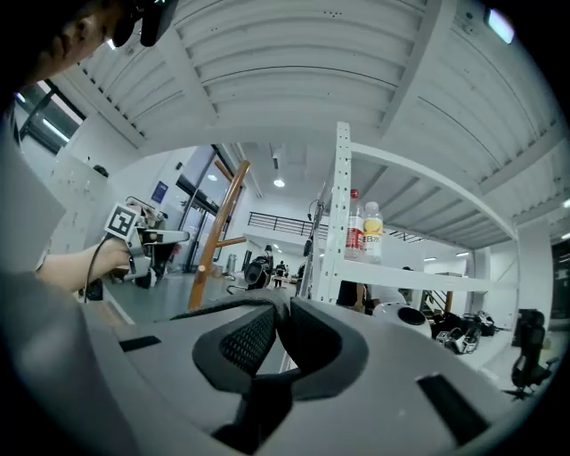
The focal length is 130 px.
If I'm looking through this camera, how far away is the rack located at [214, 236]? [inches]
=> approx. 14.1 inches
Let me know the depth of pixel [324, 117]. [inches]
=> approx. 43.3 inches
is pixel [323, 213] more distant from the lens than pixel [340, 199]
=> yes
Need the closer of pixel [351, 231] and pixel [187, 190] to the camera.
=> pixel [351, 231]
